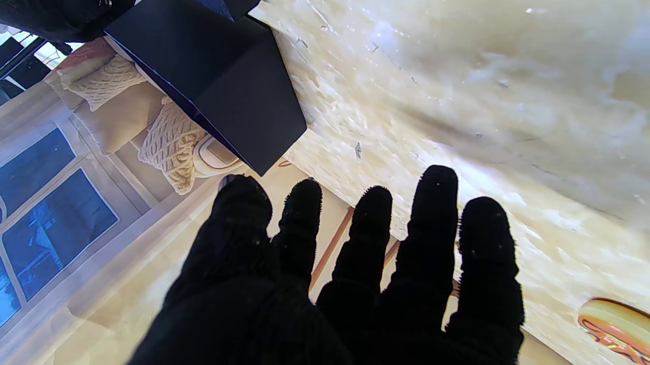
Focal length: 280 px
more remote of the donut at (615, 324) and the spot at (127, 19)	spot at (127, 19)
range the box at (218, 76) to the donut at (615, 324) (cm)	29.9
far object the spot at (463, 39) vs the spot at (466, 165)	spot at (466, 165)
